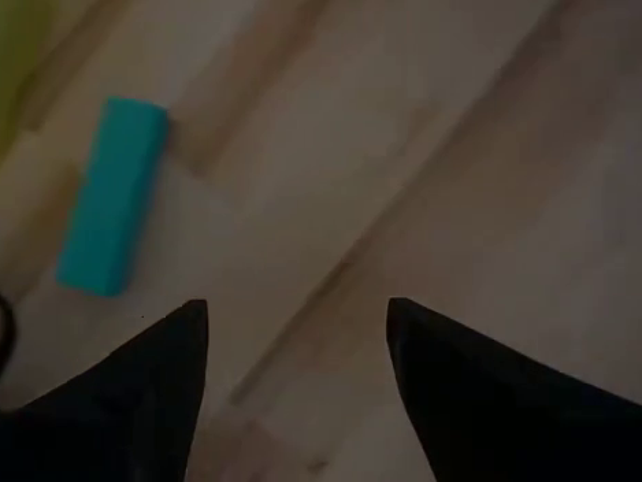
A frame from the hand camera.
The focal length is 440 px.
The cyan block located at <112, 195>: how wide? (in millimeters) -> 28 millimeters
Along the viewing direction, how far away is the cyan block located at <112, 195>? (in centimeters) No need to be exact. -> 17 centimeters
